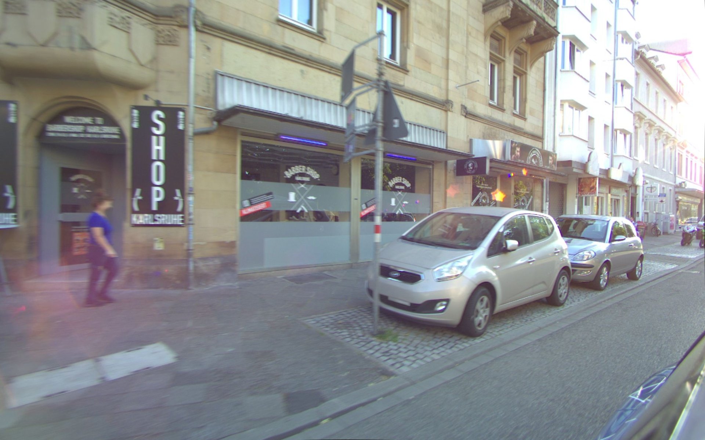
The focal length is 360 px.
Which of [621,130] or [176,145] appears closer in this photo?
[176,145]

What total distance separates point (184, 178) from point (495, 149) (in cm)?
965

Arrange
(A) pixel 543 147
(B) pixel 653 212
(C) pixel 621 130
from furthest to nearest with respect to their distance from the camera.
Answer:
(B) pixel 653 212, (C) pixel 621 130, (A) pixel 543 147

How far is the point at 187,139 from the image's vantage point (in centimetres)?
632

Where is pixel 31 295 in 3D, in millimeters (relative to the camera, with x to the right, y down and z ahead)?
(-5029, 1216, 5784)

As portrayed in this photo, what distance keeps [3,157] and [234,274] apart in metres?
4.17

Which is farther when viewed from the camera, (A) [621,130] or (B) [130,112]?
(A) [621,130]

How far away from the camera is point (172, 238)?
6.32m

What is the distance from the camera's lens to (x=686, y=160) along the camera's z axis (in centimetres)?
3560

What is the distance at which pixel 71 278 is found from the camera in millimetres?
6157

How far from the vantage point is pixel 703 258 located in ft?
44.4

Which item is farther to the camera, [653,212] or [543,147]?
[653,212]

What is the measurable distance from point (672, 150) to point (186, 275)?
4066 centimetres

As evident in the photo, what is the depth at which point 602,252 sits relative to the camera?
7396mm

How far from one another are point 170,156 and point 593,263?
27.1 feet

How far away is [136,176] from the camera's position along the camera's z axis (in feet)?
20.4

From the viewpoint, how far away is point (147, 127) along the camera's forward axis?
6226 millimetres

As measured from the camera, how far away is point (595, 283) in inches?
298

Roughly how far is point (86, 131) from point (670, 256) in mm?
18441

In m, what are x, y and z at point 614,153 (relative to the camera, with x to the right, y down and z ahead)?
(15.22, -3.42, 20.77)

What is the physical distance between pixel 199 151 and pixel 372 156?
167 inches

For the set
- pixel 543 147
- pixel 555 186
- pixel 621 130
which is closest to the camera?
pixel 543 147

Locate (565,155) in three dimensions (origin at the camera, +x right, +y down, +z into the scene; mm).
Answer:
(9603, -2558, 16077)
